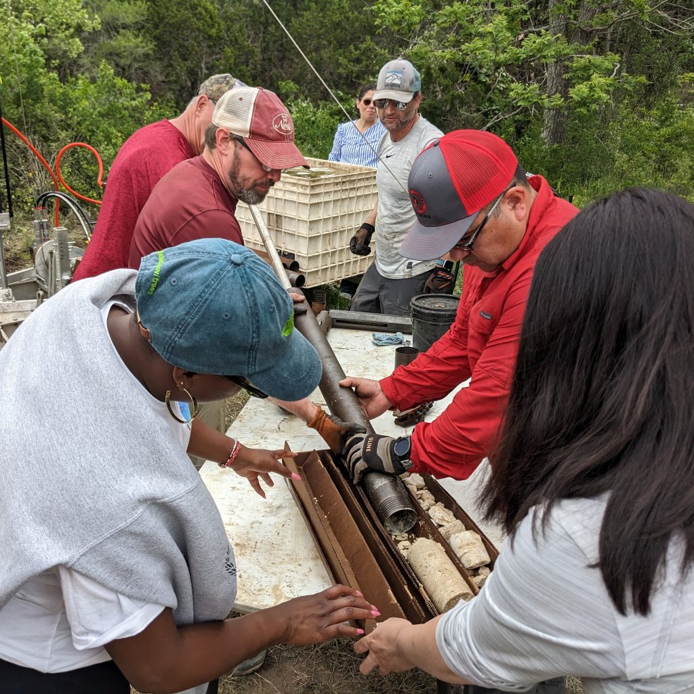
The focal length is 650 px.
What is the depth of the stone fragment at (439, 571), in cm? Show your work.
Endpoints: (416, 539), (457, 604)
Physical span ≈ 25.9 cm
Apparent span = √((457 − 416)² + (604 − 539)²) = 77 px
Distance = focal length × physical span / apparent span = 650 × 25.9 / 77 = 218.6 cm
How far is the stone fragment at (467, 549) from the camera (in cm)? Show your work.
Endpoints: (461, 531), (477, 568)
Physical span ≈ 14.7 cm
Apparent span = √((477 − 461)² + (568 − 531)²) = 40 px
Distance = focal length × physical span / apparent span = 650 × 14.7 / 40 = 238.9 cm
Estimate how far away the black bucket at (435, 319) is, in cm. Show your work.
Endpoints: (424, 294), (424, 352)
Physical span ≈ 32.8 cm
Apparent span = 352 − 294 = 58 px
Distance = focal length × physical span / apparent span = 650 × 32.8 / 58 = 367.6 cm
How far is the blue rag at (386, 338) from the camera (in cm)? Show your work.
Endpoints: (372, 339), (405, 339)
Physical span ≈ 22.1 cm
Apparent span = 405 − 372 = 33 px
Distance = focal length × physical span / apparent span = 650 × 22.1 / 33 = 435.3 cm
